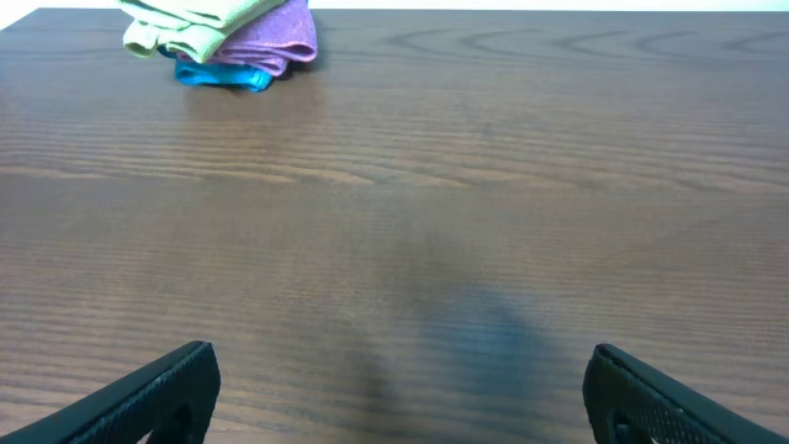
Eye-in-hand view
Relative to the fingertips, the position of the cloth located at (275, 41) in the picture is higher.
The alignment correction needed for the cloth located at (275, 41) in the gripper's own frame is 118 mm left and 60 mm up.
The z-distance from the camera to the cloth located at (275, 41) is 382 mm.
